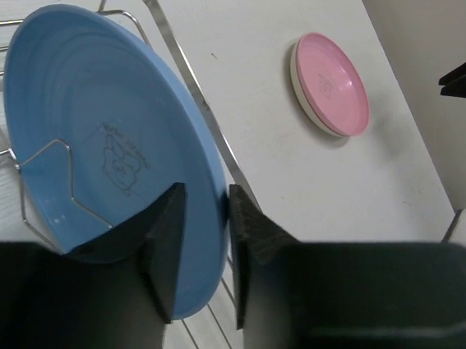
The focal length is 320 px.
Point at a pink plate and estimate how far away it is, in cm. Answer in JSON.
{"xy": [328, 77], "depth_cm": 60.9}
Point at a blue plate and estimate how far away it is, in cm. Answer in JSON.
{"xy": [87, 85], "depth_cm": 18.5}
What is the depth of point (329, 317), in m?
0.03
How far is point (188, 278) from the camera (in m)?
0.17
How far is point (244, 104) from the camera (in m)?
0.46
